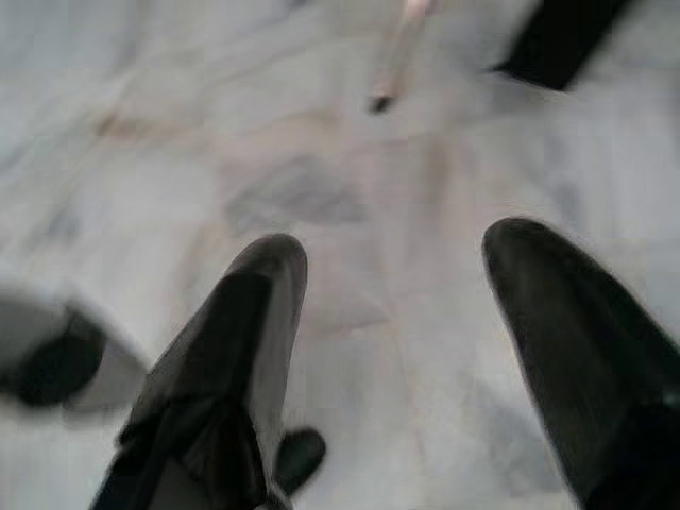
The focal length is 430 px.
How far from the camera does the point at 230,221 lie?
0.761 m

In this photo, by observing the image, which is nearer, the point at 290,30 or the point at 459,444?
the point at 459,444

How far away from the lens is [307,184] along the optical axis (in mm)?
769

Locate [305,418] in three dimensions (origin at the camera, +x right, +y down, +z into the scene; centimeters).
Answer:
(-5.2, 24.6, 62.8)

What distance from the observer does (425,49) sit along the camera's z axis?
2.713ft

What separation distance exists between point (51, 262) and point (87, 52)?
45.6 centimetres

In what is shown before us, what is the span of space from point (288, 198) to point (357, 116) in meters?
0.205

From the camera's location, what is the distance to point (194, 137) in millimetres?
809

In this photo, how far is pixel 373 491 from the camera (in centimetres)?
59.0

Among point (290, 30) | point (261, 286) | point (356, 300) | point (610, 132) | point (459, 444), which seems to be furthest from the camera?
point (290, 30)

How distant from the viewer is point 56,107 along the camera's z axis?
0.853 meters

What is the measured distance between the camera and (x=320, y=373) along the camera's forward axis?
647 millimetres

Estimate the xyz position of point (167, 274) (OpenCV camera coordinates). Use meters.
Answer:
(-0.305, 0.041, 0.746)

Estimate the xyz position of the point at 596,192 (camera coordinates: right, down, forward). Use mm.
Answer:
(450, -104, 744)

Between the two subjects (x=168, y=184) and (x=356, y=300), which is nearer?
(x=356, y=300)

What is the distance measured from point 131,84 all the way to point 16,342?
702 mm

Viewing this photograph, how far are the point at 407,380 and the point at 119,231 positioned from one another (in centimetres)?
57.3

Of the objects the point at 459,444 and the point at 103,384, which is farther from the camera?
the point at 459,444

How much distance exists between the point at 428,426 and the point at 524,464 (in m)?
0.137

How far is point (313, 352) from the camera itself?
65.9cm

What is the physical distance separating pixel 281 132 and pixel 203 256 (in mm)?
272

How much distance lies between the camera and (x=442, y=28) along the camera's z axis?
837mm

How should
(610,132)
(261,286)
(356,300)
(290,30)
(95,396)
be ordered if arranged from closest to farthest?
1. (261,286)
2. (95,396)
3. (356,300)
4. (610,132)
5. (290,30)
